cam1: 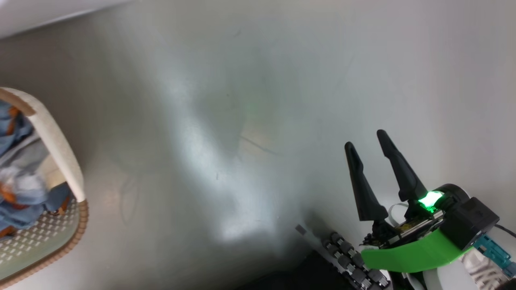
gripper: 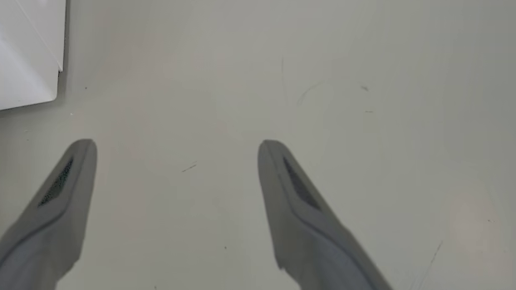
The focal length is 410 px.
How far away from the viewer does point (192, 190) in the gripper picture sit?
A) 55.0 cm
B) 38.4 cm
B) 38.4 cm
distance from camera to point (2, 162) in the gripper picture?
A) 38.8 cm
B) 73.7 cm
A) 38.8 cm
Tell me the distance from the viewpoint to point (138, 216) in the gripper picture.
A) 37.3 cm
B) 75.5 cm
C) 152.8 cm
A) 37.3 cm
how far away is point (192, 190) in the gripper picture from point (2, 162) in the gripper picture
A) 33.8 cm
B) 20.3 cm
B) 20.3 cm
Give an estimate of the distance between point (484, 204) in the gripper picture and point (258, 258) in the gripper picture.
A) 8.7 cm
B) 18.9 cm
B) 18.9 cm
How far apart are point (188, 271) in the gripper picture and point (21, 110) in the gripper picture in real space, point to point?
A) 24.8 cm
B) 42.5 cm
A) 24.8 cm
